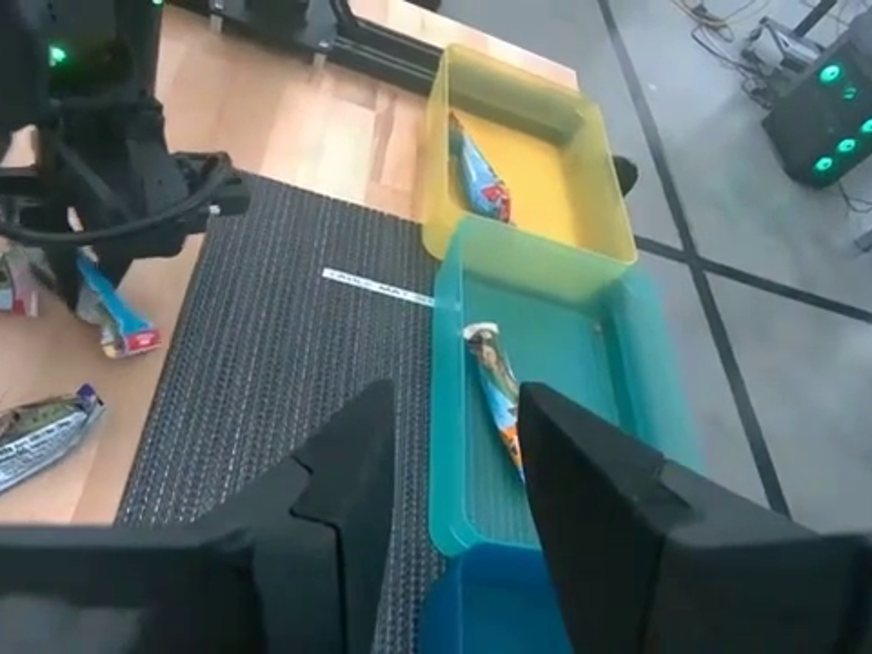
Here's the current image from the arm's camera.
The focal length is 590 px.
Q1. The gripper must shift which way to line up with the white strip at (331, 273), left or right?
A1. Left

Q2. how far sideways is the blue bin at (493, 607) from the tool tip
No need to be exact.
A2. 5 cm right

Q3. Report the distance the blue bin at (493, 607) lies ahead of the fingertips along the gripper's heading. No need to be exact.
A3. Approximately 18 cm

Q4. In the direction the gripper is pointing, how far off is the white strip at (331, 273)? No need to be exact.
A4. Approximately 36 cm

